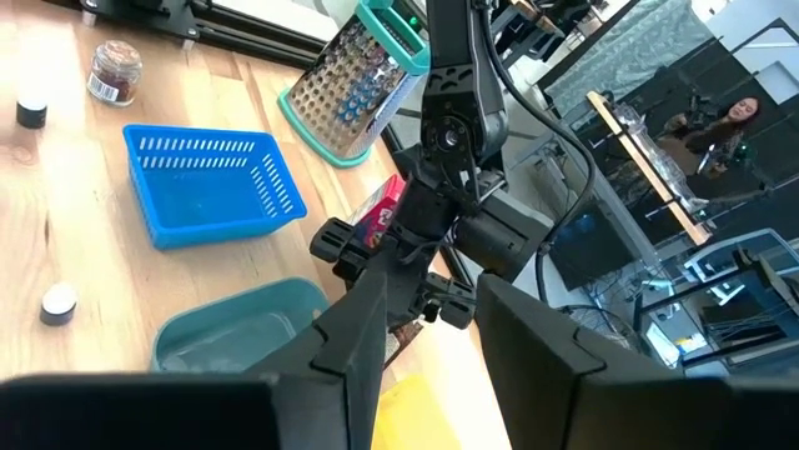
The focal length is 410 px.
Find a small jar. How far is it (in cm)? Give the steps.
Pixel: (115, 75)
Opposite edges: (109, 103), (122, 41)
Size in pixels = √((122 - 109)² + (103 - 41)²) = 63 px
True size ≈ 6.2 cm
Distance = focal length × true size / size in pixels = 410 × 6.2 / 63 = 40.3 cm
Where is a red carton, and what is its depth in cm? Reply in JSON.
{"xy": [372, 216], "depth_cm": 46.6}
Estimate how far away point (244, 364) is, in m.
0.368
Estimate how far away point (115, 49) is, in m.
0.394
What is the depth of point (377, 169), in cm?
66.8
